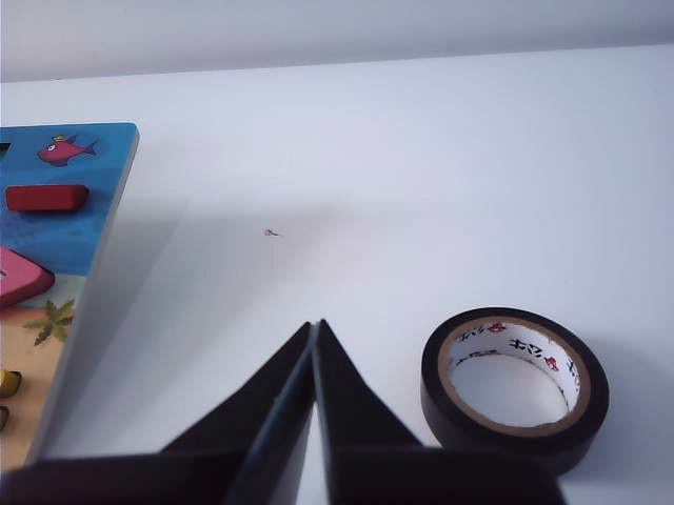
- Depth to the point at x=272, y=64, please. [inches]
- Approximately 22 inches.
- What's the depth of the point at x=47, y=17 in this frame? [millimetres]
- Approximately 533 millimetres.
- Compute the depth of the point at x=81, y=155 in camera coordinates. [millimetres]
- Approximately 258 millimetres.
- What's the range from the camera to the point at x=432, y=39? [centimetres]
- Approximately 54 centimetres.
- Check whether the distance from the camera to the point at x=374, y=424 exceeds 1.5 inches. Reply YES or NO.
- YES.
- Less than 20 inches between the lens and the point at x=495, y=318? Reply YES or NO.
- YES.
